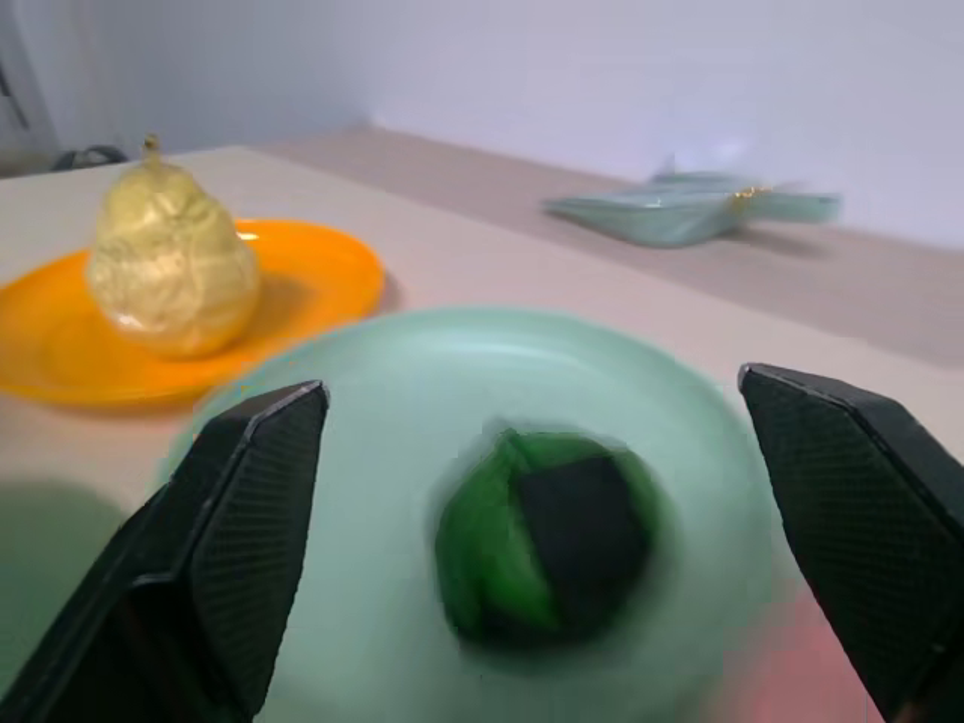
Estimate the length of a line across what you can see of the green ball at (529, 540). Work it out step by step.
Real size ~ 5.8 cm
Edges: (437, 534), (652, 550)
Size in pixels = sqrt((652 - 437)**2 + (550 - 534)**2) = 216 px
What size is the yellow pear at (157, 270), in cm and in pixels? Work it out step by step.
Real size ~ 7.0 cm
Edges: (109, 318), (222, 207)
Size in pixels = sqrt((222 - 109)**2 + (318 - 207)**2) = 158 px
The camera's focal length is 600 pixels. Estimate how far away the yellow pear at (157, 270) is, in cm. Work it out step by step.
Distance = focal length * real size / size in pixels = 600 * 7.0 / 158 = 26.6 cm
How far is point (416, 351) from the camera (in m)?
0.270
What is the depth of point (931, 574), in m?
0.061
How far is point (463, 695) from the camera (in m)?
0.136
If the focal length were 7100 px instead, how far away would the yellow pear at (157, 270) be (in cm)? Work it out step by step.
Distance = focal length * real size / size in pixels = 7100 * 7.0 / 158 = 314.6 cm
